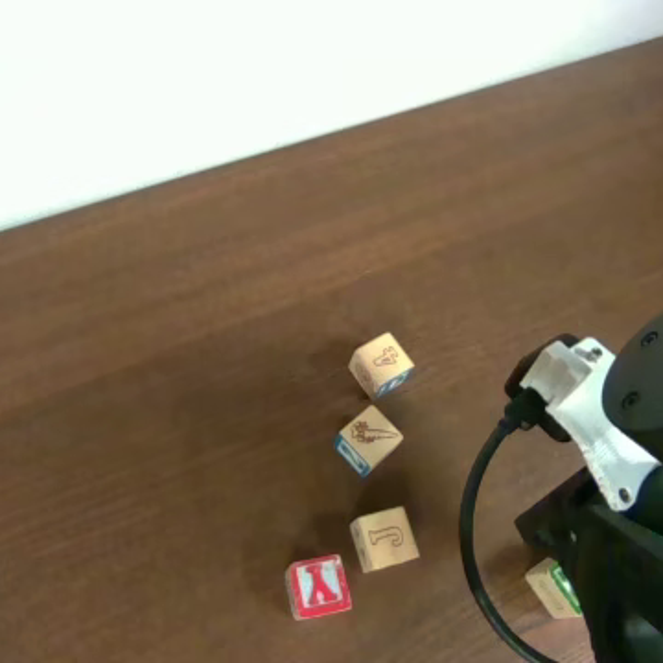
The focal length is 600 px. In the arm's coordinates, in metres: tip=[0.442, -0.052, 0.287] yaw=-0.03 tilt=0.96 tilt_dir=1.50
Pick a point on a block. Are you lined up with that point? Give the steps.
Block: at (383, 535)
Spot straight below the gripper: (253, 629)
Error right in the picture ≈ 0.076 m
Error up in the picture ≈ 0.050 m
Picture right, in the arm's axes = (cos(yaw), sin(yaw)) = (cos(-0.03), sin(-0.03)) = (1.000, -0.030)
Picture up, in the arm's axes = (-sin(yaw), cos(yaw)) = (0.030, 1.000)
Move = error right × picture right + error up × picture up = 0.076 × (1.000, -0.030) + 0.050 × (0.030, 1.000) = (0.077, 0.048) m
Target = tip + move = (0.442, -0.052) + (0.077, 0.048) = (0.519, -0.004) m
Length of the move = √(0.077² + 0.048²) = 0.091 m
Lined up (within 0.02 m)? 0.091 ≥ 0.02, so no
